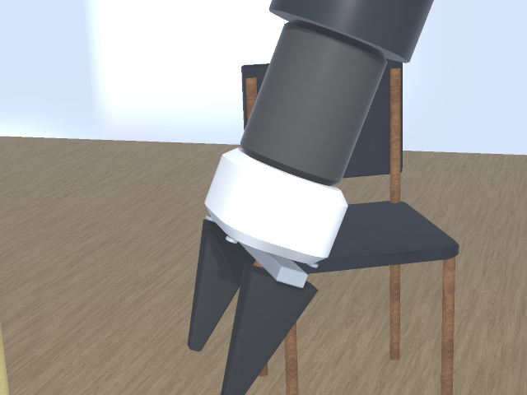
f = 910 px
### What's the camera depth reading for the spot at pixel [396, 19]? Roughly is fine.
1 ft

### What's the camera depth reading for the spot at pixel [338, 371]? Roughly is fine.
8 ft

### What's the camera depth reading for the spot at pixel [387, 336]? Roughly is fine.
9 ft

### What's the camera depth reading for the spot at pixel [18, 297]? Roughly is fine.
10 ft

